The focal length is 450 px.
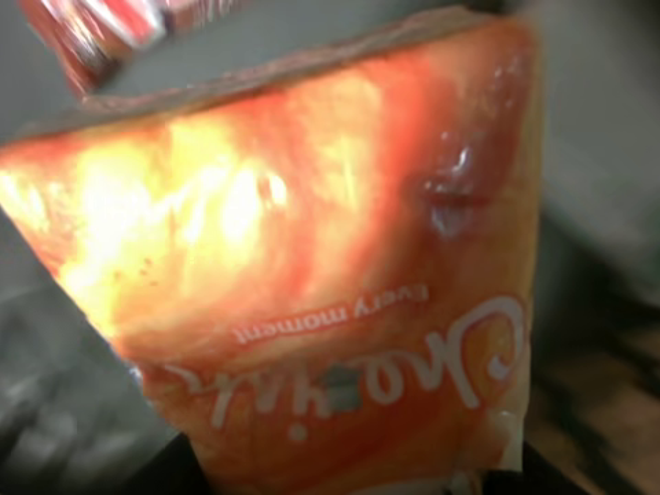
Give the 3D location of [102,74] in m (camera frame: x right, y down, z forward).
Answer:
(-0.076, -0.058, 0.152)

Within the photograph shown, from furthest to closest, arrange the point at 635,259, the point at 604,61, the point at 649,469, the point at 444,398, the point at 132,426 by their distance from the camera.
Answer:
1. the point at 132,426
2. the point at 635,259
3. the point at 604,61
4. the point at 649,469
5. the point at 444,398

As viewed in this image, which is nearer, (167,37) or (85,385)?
(167,37)

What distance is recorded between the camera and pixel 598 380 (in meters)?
0.174

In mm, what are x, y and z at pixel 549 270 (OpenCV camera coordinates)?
(93, 10, 186)

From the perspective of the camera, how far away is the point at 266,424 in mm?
67

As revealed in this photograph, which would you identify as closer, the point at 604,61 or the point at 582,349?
the point at 604,61

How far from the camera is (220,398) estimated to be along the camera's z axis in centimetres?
6.8

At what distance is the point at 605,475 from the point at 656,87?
14.0 centimetres

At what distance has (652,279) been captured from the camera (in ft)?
0.611

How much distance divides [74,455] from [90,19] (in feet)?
0.631

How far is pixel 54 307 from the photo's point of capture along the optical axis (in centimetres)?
19.1

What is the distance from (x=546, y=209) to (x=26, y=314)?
8.69 inches

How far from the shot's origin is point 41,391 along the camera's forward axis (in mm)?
204

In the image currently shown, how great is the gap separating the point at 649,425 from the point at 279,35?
7.42 inches

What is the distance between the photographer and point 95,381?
203mm

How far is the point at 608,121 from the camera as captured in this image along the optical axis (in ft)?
0.541

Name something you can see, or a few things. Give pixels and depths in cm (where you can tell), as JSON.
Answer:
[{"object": "red-and-white wrapper", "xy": [94, 28], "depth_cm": 13.9}, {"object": "glossy orange snack packet", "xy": [312, 275]}]
